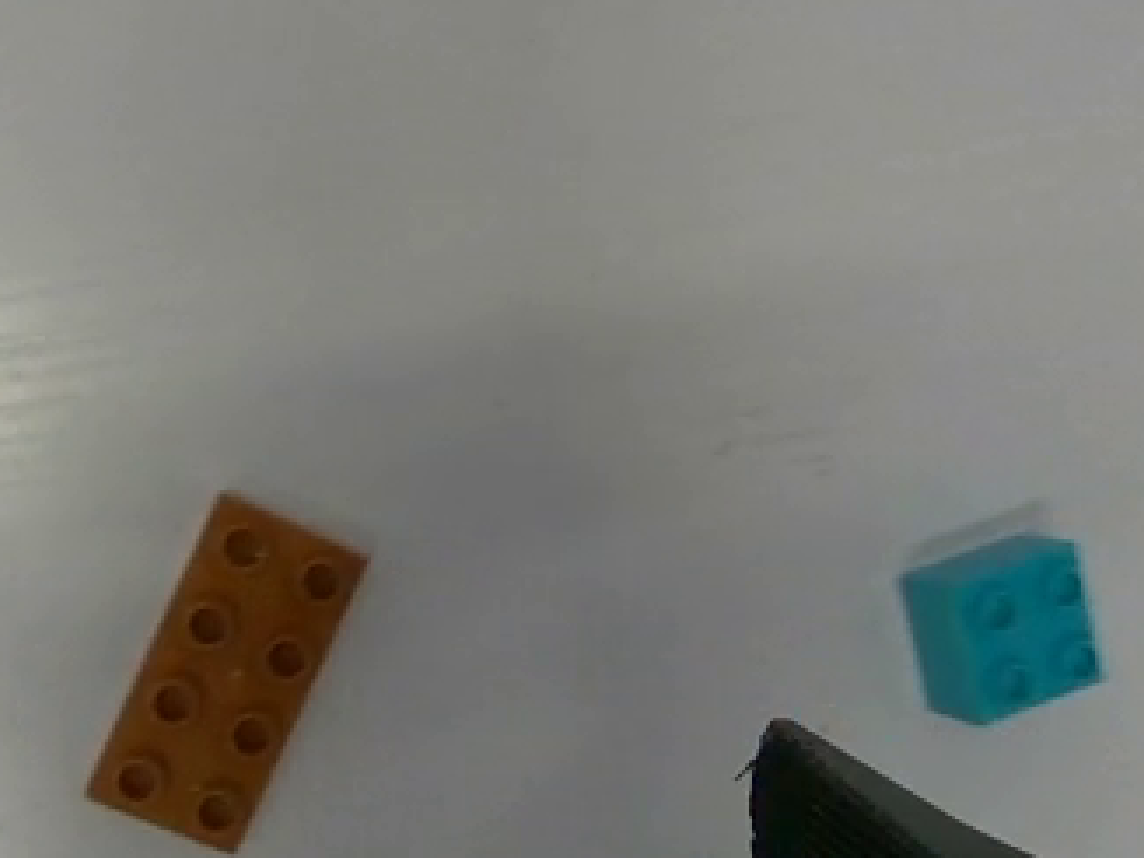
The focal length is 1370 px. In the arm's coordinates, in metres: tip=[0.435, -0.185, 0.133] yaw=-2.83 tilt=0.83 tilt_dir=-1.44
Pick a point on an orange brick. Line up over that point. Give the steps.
Orange brick: at (229, 667)
Spot straight below the gripper: (260, 629)
Offset right in the picture ≈ -0.006 m
Offset up in the picture ≈ -0.008 m
Picture right, in the arm's axes = (cos(yaw), sin(yaw)) = (cos(-2.83), sin(-2.83)) = (-0.952, -0.307)
Picture up, in the arm's axes = (-sin(yaw), cos(yaw)) = (0.307, -0.952)
Move = offset right × picture right + offset up × picture up = -0.006 × (-0.952, -0.307) + (-0.008) × (0.307, -0.952) = (0.003, 0.009) m
Goal = tip + move = (0.435, -0.185) + (0.003, 0.009) = (0.438, -0.176) m
Distance to move = √(0.003² + 0.009²) = 0.009 m
Already lined up (within 0.02 m)? 0.009 < 0.02, so yes
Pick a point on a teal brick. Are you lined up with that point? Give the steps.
Teal brick: at (1002, 625)
Spot straight below the gripper: (260, 629)
Offset right in the picture ≈ 0.152 m
Offset up in the picture ≈ 0.002 m
Picture right, in the arm's axes = (cos(yaw), sin(yaw)) = (cos(-2.83), sin(-2.83)) = (-0.952, -0.307)
Picture up, in the arm's axes = (-sin(yaw), cos(yaw)) = (0.307, -0.952)
Move = offset right × picture right + offset up × picture up = 0.152 × (-0.952, -0.307) + 0.002 × (0.307, -0.952) = (-0.144, -0.049) m
Goal = tip + move = (0.435, -0.185) + (-0.144, -0.049) = (0.291, -0.234) m
Distance to move = √((-0.144)² + (-0.049)²) = 0.152 m
Lined up (within 0.02 m)? 0.152 ≥ 0.02, so no
